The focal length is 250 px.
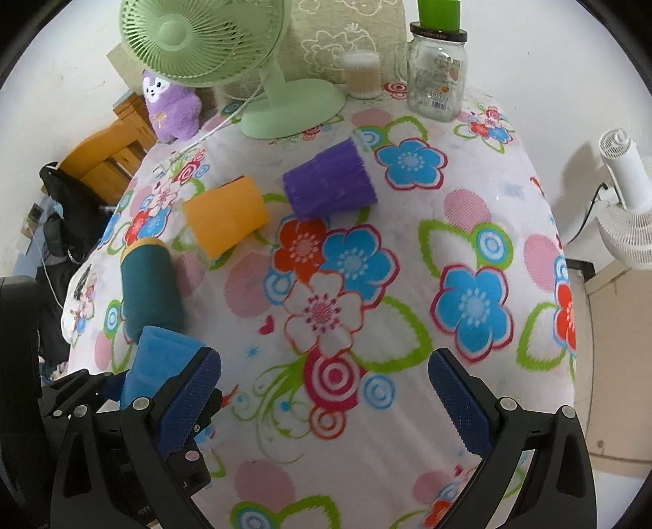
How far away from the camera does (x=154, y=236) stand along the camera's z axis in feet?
0.985

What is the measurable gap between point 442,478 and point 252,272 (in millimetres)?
258

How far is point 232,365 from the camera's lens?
0.687 feet

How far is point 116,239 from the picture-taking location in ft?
1.085

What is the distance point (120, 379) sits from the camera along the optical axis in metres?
0.126

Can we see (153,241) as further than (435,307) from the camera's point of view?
Yes

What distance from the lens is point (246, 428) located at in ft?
0.607

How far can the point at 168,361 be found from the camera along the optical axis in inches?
5.30

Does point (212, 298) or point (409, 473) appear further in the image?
point (212, 298)

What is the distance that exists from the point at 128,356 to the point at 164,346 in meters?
0.184

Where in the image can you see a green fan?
(228,61)

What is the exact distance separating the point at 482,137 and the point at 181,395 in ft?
1.330

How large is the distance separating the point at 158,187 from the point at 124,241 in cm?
11.2

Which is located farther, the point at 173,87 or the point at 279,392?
the point at 173,87

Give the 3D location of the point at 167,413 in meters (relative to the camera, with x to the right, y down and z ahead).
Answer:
(-0.051, 0.044, 0.062)

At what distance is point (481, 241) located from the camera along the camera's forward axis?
0.205 metres

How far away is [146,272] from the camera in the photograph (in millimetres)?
210

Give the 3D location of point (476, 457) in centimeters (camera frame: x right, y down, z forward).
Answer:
(12.5, 14.8, 13.7)
